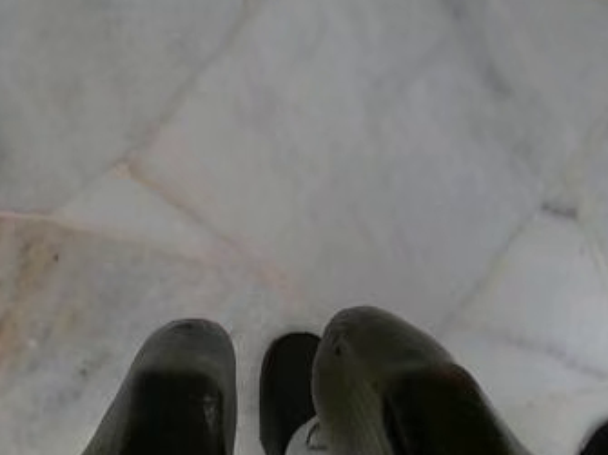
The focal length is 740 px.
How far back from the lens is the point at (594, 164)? Roughly 0.71 m.
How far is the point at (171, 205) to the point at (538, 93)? Roughly 0.35 m.
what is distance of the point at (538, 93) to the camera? Roughly 0.72 m.
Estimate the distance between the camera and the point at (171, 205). Roughly 0.68 m.
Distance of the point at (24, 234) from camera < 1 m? Yes.
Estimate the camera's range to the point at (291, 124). Roughly 0.70 m.
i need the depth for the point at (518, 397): Roughly 0.68 m.
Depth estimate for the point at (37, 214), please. Roughly 0.67 m.
